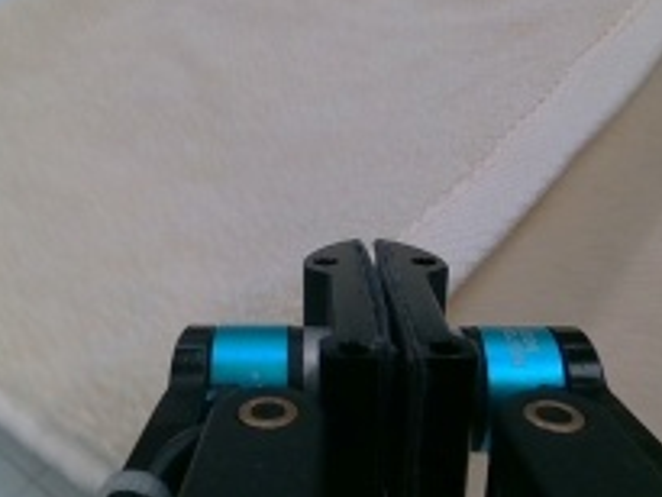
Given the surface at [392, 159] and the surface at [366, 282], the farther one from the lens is the surface at [392, 159].
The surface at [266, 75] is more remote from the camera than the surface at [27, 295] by 60 millimeters.
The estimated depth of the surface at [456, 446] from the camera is 80 millimeters.
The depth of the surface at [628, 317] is 187 millimeters.
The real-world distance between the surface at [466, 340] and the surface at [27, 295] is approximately 145 millimeters.
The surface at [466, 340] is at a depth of 83 millimeters.
